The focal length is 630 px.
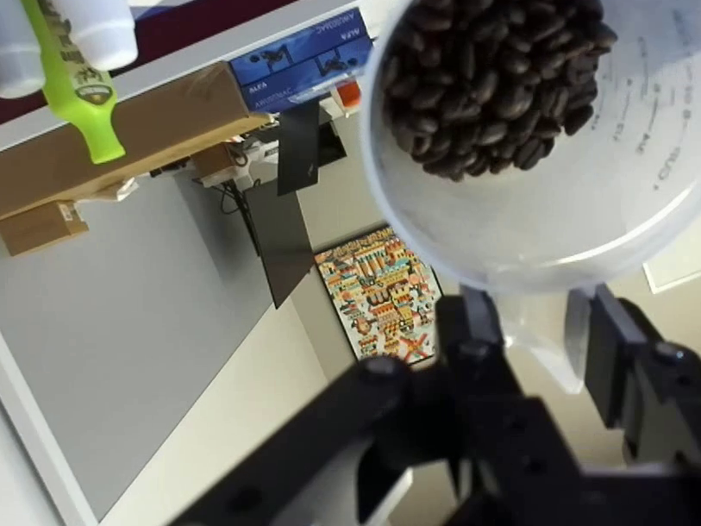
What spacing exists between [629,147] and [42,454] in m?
1.251

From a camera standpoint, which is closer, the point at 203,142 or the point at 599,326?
the point at 599,326

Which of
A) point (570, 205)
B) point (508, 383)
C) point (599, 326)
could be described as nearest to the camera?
point (508, 383)

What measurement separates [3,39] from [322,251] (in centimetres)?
298.2

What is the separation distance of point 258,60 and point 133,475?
992mm

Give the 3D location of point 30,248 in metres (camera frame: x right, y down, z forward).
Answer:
(-0.456, -0.021, 0.960)

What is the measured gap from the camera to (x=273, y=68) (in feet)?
2.733

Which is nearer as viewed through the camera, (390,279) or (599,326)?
(599,326)

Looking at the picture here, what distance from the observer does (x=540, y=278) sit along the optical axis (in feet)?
0.514

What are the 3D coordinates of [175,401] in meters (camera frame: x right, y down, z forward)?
(-0.440, 0.351, 1.669)

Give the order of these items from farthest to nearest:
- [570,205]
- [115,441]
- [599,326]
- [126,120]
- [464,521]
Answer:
[115,441]
[126,120]
[570,205]
[599,326]
[464,521]

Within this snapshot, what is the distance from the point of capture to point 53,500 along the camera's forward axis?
1207 millimetres

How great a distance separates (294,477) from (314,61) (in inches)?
31.13

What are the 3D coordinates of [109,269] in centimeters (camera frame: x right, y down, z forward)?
(-55.1, 1.4, 152.3)

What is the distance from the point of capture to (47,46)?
0.405m

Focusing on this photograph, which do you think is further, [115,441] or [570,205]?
[115,441]

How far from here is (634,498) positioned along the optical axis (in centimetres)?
8.8

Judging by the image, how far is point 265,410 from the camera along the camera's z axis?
2.422m

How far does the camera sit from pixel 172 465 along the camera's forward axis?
1672 mm

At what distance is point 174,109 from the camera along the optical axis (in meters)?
0.849

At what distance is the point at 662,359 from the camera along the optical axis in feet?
0.394

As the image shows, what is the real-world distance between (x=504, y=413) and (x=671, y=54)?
4.19 inches

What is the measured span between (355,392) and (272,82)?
775 millimetres
